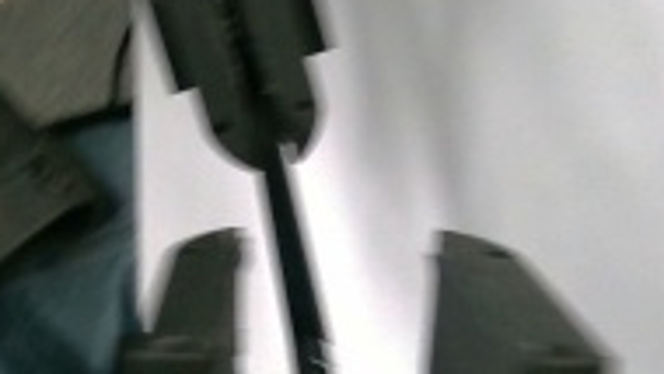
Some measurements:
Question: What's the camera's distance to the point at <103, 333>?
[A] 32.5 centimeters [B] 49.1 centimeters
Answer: [A]

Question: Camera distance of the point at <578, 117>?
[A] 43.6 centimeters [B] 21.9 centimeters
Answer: [B]

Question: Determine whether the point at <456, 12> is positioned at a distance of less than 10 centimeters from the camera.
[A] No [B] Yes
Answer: [A]

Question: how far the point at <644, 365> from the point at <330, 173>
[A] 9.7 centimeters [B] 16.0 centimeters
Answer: [A]

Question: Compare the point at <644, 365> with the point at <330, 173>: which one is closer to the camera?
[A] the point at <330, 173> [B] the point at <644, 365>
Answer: [B]

